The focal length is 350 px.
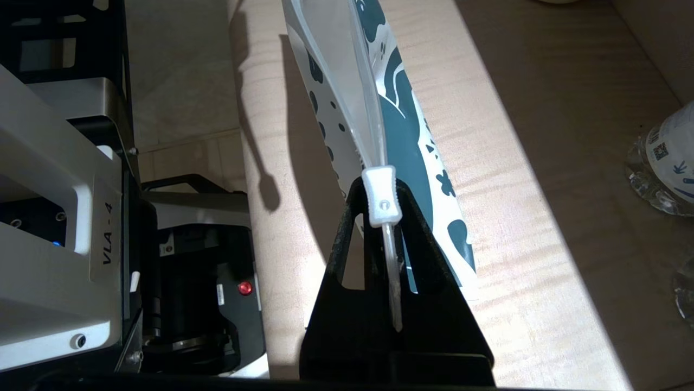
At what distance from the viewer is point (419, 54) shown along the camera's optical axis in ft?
0.972

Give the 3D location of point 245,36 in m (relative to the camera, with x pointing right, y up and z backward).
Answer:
(-0.091, 0.138, -0.300)

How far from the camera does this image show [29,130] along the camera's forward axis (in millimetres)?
239

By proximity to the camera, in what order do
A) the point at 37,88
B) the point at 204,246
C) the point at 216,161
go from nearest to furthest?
1. the point at 37,88
2. the point at 204,246
3. the point at 216,161

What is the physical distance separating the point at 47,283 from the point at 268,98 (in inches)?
7.82

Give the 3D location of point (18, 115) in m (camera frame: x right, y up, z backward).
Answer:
(-0.222, 0.054, -0.230)

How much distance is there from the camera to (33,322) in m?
0.244

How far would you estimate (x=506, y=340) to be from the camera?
0.212 meters

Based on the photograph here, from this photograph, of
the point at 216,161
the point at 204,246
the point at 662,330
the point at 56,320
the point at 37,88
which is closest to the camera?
the point at 662,330

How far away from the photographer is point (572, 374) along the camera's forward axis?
0.206 metres

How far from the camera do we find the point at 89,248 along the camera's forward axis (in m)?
0.284

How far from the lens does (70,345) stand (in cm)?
28.2

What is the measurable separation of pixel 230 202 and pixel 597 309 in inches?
28.52

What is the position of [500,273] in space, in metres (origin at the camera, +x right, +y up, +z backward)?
(0.099, -0.050, -0.228)

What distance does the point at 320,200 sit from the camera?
0.794 feet

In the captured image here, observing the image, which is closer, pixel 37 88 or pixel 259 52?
pixel 259 52

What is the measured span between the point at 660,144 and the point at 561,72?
0.101 metres

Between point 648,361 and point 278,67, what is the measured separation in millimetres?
325

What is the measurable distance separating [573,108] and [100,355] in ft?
1.464

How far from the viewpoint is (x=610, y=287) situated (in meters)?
0.228

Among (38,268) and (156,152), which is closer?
(38,268)

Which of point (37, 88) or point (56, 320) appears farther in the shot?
point (37, 88)

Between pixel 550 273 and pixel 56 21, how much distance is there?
586mm
